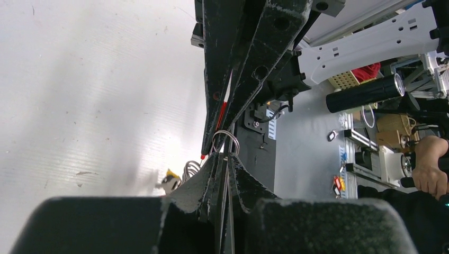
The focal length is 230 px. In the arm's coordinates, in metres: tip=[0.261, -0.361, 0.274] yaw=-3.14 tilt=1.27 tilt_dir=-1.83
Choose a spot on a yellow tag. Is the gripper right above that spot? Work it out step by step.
Yellow tag: pixel (170, 173)
Where the gripper would land: (120, 180)
Error right in the image ≈ 0.077 m
Error up in the image ≈ 0.016 m
Image right, in the arm's axes = (cos(yaw), sin(yaw)) = (cos(-3.14), sin(-3.14)) = (-1.000, -0.002)
Image up, in the arm's axes = (-sin(yaw), cos(yaw)) = (0.002, -1.000)
Move = error right × image right + error up × image up = 0.077 × (-1.000, -0.002) + 0.016 × (0.002, -1.000) = (-0.077, -0.016) m
Target = tip + move = (0.261, -0.361) + (-0.077, -0.016) = (0.184, -0.377) m
Distance to move = √((-0.077)² + (-0.016)²) = 0.079 m
Lined up (within 0.02 m)? 0.079 ≥ 0.02, so no
